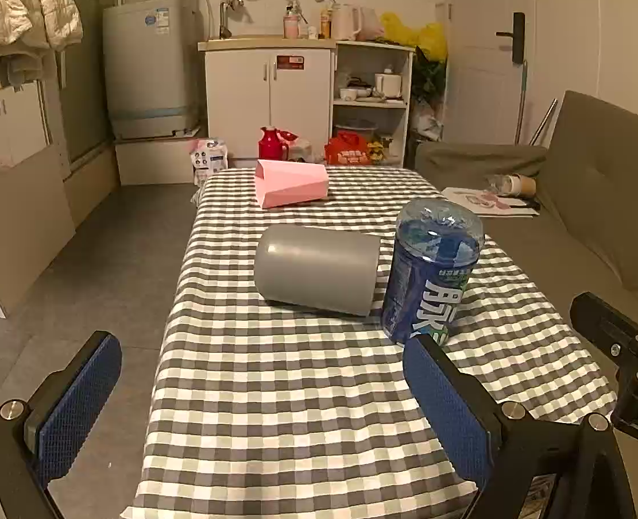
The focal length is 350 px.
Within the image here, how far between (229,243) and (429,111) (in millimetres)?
2189

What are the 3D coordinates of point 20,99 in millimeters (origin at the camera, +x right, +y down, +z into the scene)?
(-1047, -571, 830)

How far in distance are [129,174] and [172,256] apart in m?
0.895

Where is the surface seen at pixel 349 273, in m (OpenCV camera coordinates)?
(0.024, 0.011, 0.278)

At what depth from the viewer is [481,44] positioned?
1.538 metres

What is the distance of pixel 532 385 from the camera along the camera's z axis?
24.6 cm

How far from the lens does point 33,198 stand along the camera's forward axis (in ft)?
3.237

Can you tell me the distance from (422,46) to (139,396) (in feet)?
7.298

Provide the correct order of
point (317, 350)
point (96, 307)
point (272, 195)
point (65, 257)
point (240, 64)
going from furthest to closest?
point (240, 64) > point (65, 257) > point (96, 307) > point (272, 195) > point (317, 350)

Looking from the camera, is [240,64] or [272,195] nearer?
[272,195]

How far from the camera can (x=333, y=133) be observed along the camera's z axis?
1981 mm

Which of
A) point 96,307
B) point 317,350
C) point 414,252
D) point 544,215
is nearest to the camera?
point 414,252

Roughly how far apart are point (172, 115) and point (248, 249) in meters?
1.625

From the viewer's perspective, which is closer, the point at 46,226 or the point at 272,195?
the point at 272,195

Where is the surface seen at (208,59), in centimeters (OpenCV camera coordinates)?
(-56.0, -107.3, 161.2)

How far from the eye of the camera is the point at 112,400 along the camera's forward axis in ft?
2.315

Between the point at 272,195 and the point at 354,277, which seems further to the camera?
the point at 272,195

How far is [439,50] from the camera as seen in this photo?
183.5 centimetres

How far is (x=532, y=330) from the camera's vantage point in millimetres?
300

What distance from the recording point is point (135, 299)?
102.6 cm

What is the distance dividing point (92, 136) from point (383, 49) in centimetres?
172.9

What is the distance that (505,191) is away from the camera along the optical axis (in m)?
1.129

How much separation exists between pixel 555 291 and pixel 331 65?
1.590 meters
